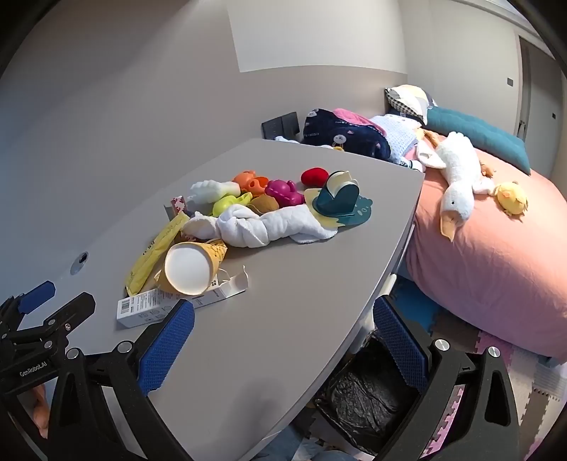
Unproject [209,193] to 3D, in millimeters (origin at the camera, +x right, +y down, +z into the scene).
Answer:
(-117, -71, 321)

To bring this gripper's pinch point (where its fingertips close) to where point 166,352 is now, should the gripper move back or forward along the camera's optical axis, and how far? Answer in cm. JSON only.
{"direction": "back", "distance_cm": 5.4}

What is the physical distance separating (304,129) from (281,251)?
596mm

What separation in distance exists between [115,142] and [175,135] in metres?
0.153

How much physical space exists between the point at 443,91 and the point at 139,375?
10.087 feet

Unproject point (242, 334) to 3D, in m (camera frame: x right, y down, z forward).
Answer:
(-0.039, 0.091, 0.191)

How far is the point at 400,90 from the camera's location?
51.80 inches

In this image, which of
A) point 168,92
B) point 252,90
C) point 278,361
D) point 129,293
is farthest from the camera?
point 252,90

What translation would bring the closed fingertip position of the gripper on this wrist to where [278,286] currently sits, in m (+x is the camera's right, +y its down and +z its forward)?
(-0.007, 0.015, 0.098)

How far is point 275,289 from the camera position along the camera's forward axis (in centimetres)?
22.5

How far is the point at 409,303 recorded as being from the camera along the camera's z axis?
2.984 feet

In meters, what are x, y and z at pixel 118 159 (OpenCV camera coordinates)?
(-0.356, -0.170, 0.344)

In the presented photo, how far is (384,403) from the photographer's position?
58.1cm

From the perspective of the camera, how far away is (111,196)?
36.1cm

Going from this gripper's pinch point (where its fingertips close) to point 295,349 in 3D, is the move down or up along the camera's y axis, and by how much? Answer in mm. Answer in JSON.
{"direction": "down", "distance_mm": 61}

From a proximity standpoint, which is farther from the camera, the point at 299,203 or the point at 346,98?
the point at 346,98

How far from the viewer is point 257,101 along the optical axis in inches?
22.22

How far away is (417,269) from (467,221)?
0.978 feet

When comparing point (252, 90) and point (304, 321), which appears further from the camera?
point (252, 90)

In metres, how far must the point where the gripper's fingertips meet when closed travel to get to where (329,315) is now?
0.086

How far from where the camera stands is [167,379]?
0.158 m

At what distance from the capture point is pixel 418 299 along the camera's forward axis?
90.7 centimetres

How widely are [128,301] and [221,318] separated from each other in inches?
4.71

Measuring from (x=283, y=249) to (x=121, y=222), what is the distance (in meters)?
0.389

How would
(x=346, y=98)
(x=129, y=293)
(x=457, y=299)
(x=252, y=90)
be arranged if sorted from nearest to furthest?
(x=129, y=293) < (x=252, y=90) < (x=457, y=299) < (x=346, y=98)

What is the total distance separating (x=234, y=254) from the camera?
0.271m

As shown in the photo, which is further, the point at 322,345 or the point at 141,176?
the point at 141,176
